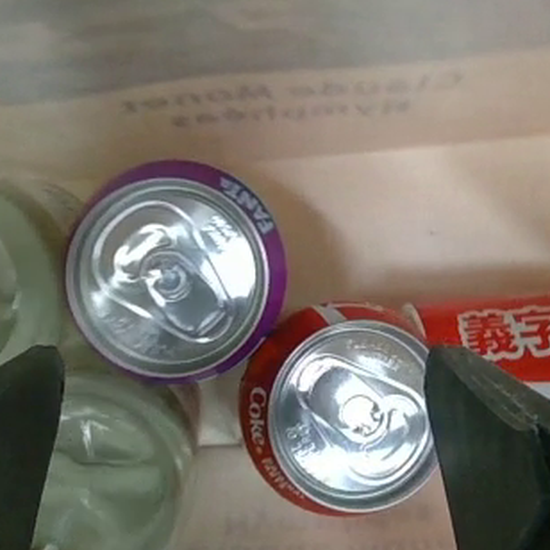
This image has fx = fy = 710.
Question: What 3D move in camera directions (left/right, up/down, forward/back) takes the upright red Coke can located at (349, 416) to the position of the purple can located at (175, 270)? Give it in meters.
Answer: left 0.047, up 0.041, back 0.013

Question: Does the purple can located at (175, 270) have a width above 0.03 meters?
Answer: Yes

